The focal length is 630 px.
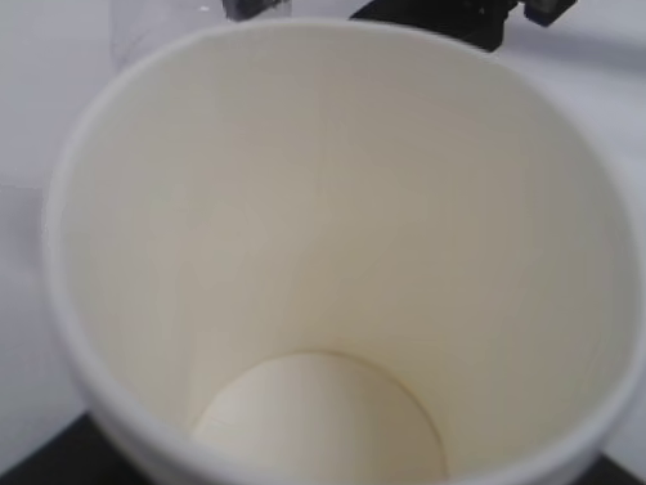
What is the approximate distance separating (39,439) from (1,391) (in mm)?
26

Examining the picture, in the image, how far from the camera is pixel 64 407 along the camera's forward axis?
0.704 ft

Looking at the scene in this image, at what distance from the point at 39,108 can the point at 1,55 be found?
2.63 inches

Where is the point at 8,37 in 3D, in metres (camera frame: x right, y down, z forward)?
(-0.198, -0.129, 0.392)

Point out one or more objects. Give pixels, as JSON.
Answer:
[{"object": "cup", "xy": [340, 293]}]

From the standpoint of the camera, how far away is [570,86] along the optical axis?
1.280 feet

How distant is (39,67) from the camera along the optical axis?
1.213 ft

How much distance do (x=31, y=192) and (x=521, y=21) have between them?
1.150 feet

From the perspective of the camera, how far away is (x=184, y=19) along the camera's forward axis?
0.20m

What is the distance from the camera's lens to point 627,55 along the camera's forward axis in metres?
0.42

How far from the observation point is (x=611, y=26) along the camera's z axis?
45.6 cm

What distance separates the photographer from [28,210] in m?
0.28

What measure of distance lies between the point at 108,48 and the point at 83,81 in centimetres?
4.2

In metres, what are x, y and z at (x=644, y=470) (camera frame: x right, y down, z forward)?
(0.104, 0.074, 0.214)

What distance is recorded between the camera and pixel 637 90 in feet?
1.29
